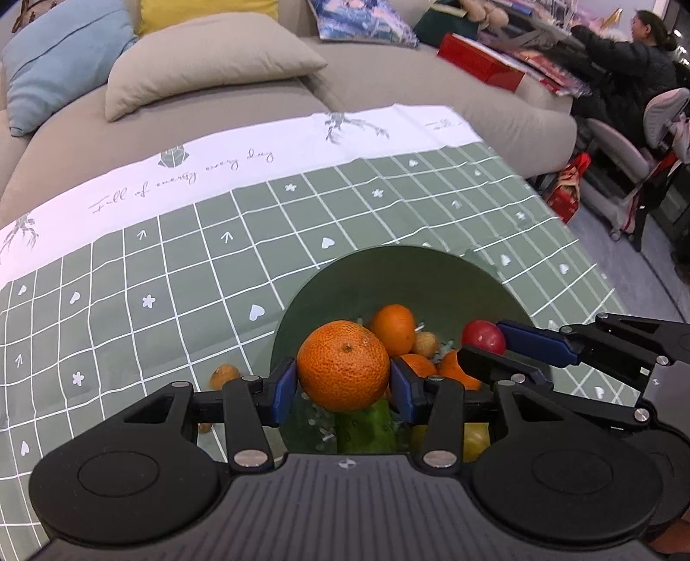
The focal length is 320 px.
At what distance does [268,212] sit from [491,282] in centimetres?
24.3

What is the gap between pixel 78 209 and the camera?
1.047ft

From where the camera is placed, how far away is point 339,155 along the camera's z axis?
1.389 ft

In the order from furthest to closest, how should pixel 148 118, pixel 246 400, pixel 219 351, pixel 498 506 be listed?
pixel 148 118, pixel 219 351, pixel 246 400, pixel 498 506

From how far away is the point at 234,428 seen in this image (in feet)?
0.236

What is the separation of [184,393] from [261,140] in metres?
0.432

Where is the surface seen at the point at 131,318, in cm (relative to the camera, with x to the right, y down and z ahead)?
(-20.2, 2.8, 25.2)

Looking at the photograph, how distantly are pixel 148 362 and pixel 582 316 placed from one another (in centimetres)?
47.7

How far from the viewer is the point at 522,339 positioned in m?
0.165

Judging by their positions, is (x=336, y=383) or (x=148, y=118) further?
(x=148, y=118)

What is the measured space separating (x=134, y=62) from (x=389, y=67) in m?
0.597

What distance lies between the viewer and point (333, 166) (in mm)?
408

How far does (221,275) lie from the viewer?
11.48 inches

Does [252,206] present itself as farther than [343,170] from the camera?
No

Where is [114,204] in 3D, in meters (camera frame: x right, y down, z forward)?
(-0.304, -0.109, 0.328)

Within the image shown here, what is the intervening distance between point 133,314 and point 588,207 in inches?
68.02

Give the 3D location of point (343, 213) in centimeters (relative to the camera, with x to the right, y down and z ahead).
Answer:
(-0.4, -8.5, 35.8)

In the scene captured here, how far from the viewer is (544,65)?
2.610 feet

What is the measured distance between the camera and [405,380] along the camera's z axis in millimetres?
115

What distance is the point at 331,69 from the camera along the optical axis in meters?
0.616

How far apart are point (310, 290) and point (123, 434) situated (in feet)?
0.516

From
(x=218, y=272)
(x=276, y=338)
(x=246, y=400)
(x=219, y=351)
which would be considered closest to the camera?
(x=246, y=400)

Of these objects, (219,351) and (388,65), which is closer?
(219,351)
